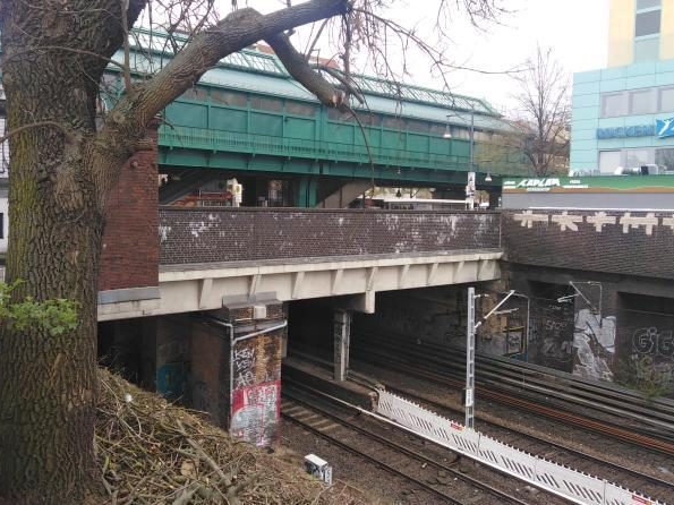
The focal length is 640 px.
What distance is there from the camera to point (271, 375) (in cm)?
1554

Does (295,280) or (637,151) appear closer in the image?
(295,280)

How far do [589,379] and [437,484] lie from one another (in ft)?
24.9

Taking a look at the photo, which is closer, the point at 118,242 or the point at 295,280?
the point at 118,242

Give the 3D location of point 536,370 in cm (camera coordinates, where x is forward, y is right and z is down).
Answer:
(1928, 601, 357)

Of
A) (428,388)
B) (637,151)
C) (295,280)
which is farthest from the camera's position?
(637,151)

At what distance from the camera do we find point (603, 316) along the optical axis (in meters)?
19.3

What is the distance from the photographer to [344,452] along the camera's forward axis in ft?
49.0

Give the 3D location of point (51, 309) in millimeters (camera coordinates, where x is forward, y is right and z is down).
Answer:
(4232, -1870, 375)

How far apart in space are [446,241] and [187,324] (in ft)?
28.2

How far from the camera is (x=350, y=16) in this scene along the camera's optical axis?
258 inches

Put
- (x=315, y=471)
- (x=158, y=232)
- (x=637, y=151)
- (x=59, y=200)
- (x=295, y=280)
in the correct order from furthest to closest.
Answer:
(x=637, y=151)
(x=295, y=280)
(x=158, y=232)
(x=315, y=471)
(x=59, y=200)

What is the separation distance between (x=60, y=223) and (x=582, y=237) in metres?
18.0

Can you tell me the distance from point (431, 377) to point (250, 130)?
10940mm

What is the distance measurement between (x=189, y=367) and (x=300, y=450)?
12.0 feet

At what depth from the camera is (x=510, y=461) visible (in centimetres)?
1321

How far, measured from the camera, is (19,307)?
4.24 m

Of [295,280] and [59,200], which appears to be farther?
[295,280]

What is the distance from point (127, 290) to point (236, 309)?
290 centimetres

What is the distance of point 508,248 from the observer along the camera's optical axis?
22.2m

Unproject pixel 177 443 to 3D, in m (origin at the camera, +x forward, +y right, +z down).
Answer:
(6.19, -1.53, 1.83)

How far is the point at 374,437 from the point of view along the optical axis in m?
15.7

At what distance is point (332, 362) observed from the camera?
834 inches
